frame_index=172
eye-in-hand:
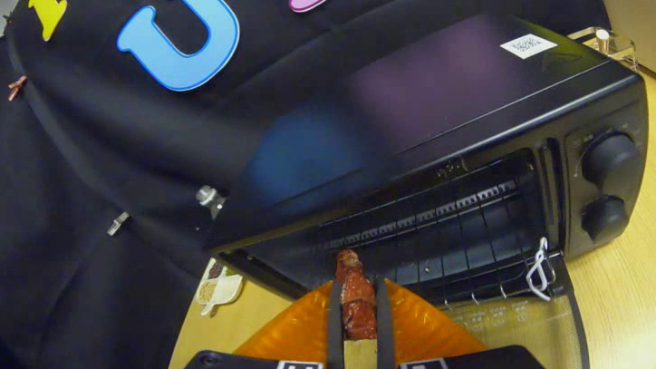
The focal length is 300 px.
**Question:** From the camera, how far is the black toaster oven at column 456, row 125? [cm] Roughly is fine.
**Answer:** 14

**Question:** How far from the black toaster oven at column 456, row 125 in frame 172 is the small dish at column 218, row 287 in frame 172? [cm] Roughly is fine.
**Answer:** 53

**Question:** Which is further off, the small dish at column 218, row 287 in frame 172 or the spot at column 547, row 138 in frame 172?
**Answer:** small dish at column 218, row 287 in frame 172

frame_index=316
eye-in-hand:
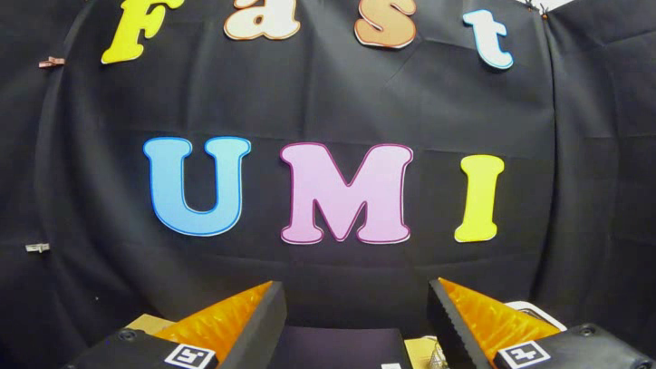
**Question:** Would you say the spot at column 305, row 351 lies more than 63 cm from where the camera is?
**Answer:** no

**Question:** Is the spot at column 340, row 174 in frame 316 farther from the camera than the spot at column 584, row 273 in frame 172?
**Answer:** yes

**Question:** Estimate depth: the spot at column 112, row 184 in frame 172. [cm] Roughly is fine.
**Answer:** 84

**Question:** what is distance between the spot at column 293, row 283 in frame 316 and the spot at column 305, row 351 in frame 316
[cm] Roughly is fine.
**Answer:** 36

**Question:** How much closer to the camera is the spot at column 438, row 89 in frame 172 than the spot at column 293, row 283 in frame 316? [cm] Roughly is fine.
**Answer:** 61

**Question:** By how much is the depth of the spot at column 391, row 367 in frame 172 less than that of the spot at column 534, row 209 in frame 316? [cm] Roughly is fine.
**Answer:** 74

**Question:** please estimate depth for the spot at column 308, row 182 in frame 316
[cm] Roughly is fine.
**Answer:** 79

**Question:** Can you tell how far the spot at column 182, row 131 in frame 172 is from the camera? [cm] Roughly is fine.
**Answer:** 74

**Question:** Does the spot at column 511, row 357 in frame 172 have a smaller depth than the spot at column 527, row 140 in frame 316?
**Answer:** yes

